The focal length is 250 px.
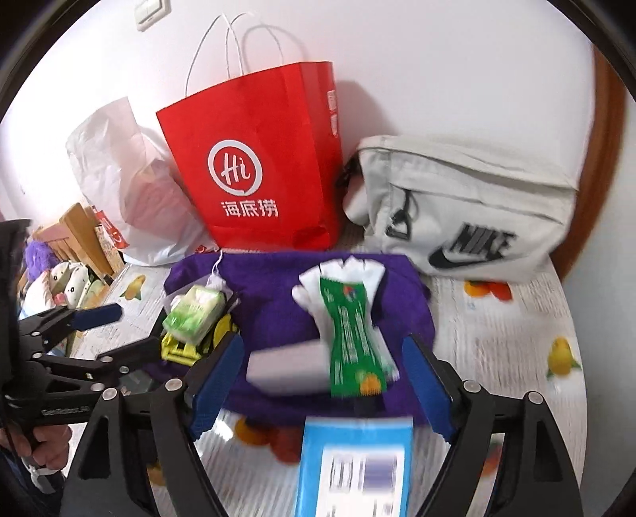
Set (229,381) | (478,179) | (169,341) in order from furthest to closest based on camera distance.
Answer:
(169,341)
(478,179)
(229,381)

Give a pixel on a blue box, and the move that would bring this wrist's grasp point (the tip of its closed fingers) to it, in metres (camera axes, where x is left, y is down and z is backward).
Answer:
(353, 469), offset (-0.022, 0.113, -0.009)

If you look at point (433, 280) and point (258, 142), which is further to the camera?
point (433, 280)

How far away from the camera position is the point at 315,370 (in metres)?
0.20

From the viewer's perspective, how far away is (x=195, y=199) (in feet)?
1.14

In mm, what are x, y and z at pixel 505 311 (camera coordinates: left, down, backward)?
(-251, 56, -267)

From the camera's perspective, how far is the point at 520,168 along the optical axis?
21.5cm

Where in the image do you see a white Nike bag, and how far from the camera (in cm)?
[465, 210], 24.4 cm

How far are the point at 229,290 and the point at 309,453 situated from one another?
0.806ft

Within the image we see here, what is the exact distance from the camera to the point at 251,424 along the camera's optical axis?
22.0 cm

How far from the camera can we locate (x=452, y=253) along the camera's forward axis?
27.5 cm

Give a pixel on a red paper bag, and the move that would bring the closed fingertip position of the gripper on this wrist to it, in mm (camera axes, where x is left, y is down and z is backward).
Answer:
[258,159], offset (80, -171, -139)

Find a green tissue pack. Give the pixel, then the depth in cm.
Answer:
(193, 313), 25.9 cm

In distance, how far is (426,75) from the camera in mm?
243

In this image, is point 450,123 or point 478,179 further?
point 450,123

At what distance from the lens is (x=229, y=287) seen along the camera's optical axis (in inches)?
13.60

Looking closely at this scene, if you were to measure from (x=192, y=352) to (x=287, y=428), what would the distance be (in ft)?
0.48

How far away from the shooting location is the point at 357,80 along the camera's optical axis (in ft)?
0.90

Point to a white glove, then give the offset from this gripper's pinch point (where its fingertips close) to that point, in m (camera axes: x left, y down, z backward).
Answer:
[342,274], offset (-0.020, -0.032, -0.142)

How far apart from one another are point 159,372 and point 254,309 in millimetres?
156

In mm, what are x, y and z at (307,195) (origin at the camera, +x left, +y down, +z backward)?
(20, -94, -297)

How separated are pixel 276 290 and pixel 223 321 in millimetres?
89

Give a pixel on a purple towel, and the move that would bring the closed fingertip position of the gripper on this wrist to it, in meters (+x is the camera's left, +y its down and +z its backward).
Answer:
(278,294), offset (0.062, -0.004, -0.200)
